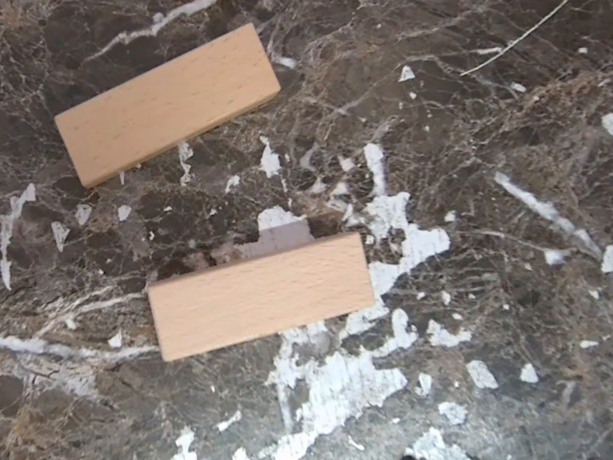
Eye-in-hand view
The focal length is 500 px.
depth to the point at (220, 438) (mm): 213
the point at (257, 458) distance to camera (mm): 217
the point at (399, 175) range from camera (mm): 235
